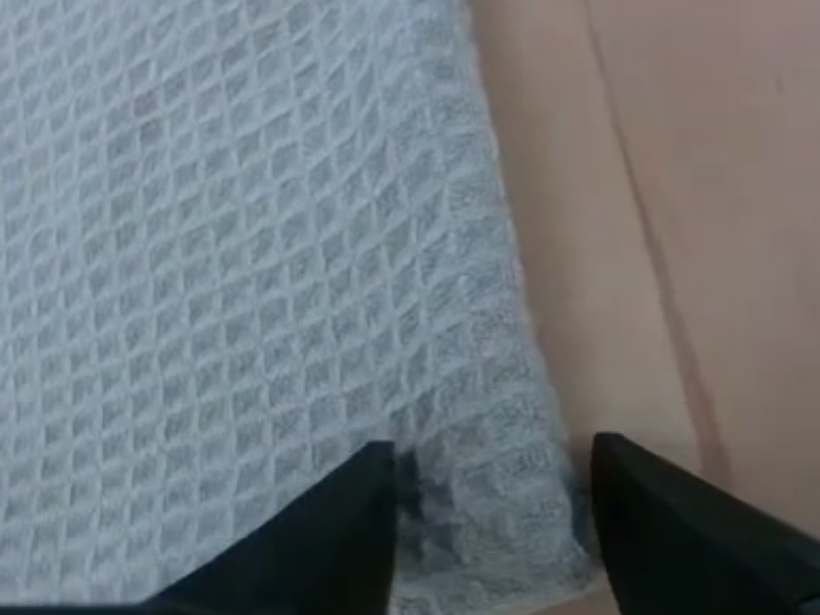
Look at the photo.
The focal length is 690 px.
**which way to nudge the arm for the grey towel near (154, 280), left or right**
left

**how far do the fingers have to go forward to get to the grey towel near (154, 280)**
3.8 centimeters

